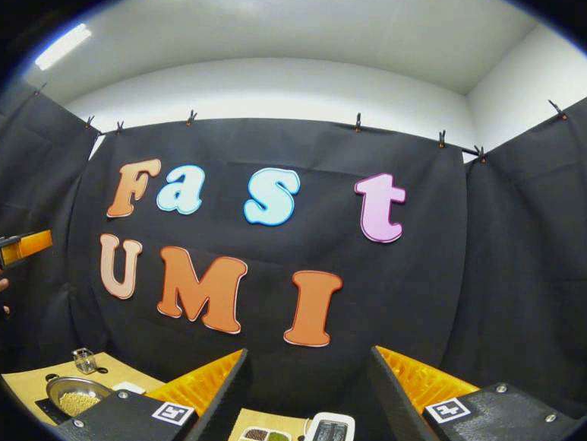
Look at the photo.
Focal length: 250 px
**Question:** How do the point at (423,355) and the point at (138,103) compare, which is closer to the camera?
**Answer:** The point at (423,355).

**Question:** Checking: how far is the point at (472,363) from the point at (483,306)? Roughly is fine.
**Answer:** About 24 centimeters.

**Question:** How far away from the viewer does the point at (472,363) sit? Roughly is fine.
**Answer:** About 57 centimeters.

**Question:** distance the point at (208,221) and the point at (213,300)
Roughly is fine.
**Answer:** About 30 centimeters.

**Question:** From where this photo was taken, how far away is the point at (208,221)? Roughly is fine.
**Answer:** About 82 centimeters.

**Question:** How far into the scene is the point at (213,300), counting from the camera? Roughly is fine.
**Answer:** About 74 centimeters.

